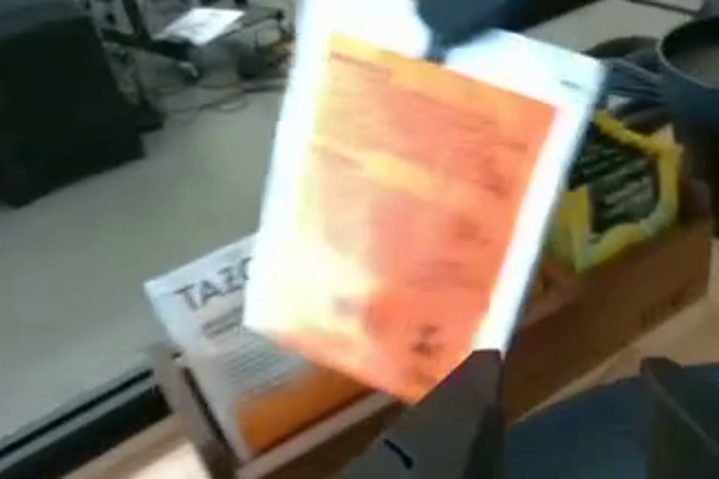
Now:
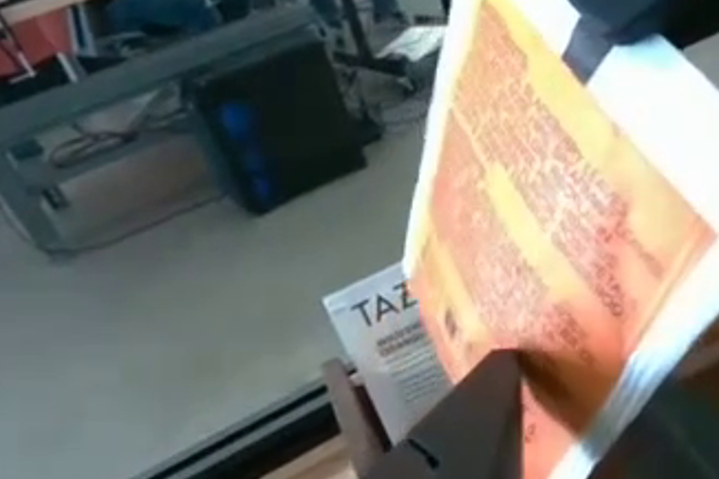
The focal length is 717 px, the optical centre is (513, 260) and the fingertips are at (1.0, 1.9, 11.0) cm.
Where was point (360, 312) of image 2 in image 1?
[184, 297]
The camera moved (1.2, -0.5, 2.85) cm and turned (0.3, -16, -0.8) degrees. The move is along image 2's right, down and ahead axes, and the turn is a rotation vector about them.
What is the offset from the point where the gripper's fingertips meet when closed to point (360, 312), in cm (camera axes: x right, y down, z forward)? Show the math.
Match in image 1: (184, 297)
Lens distortion: small
Without the rotation = (184, 297) rotated by (-0.3, 16, 0.8) degrees = (403, 295)
Parallax in x = 403 − 360 = 43 px
Pixels from centre = 403 − 513 = -110 px
Depth = (focal length × move right − pixels from centre × move ahead) ÷ parallax = (717 × 1.2 − (-110) × 2.85) ÷ 43 = (860.4 − (-313.5)) ÷ 43 = 1173.9 ÷ 43 = 27.3 cm
Right of the camera = (x − centre x) × depth ÷ focal length = (360 − 513) × 27.3 ÷ 717 = -5.8 cm
Down from the camera = (y − centre y) × depth ÷ focal length = (312 − 260) × 27.3 ÷ 717 = 2.0 cm
Offset = (right, down, depth) − fingertips = (-5.8, 2.0, 27.3) − (1.0, 1.9, 11.0) = (-6.8, 0.1, 16.3) cm
Between the fingers? no
